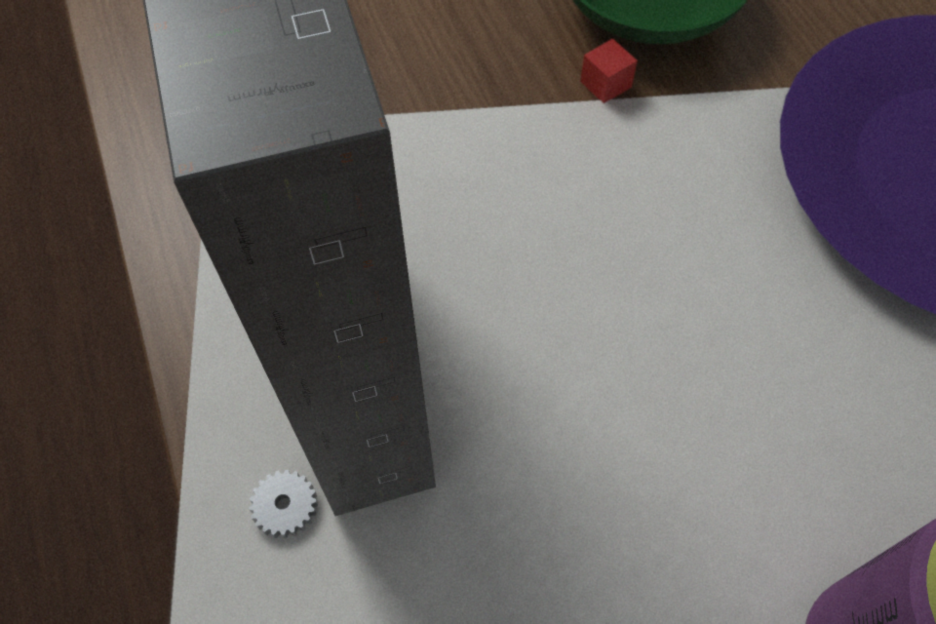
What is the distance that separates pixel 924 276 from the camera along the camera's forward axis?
1.742ft

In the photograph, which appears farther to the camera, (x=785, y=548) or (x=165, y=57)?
(x=785, y=548)

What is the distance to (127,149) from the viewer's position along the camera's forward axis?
601 mm

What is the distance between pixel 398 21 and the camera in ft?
2.158

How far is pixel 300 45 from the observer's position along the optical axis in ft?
0.802

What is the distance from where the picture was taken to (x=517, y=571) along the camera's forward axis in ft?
1.511

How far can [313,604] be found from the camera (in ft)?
1.488

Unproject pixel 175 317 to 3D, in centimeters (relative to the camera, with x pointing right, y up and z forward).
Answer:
(-17.6, -0.3, 53.8)

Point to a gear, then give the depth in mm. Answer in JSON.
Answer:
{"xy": [290, 515], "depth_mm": 469}

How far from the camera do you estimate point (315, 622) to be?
449 mm

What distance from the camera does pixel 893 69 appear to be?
24.20 inches

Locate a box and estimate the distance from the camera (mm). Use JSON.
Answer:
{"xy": [301, 225], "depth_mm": 253}

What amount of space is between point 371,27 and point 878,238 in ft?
1.237

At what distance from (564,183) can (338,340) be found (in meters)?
0.303

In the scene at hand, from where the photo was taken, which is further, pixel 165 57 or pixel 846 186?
pixel 846 186

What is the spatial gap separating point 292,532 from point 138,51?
38.3 centimetres

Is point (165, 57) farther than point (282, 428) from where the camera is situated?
No

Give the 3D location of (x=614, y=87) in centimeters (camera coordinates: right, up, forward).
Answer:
(10.0, 15.3, 60.8)

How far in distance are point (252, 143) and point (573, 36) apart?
46.8cm
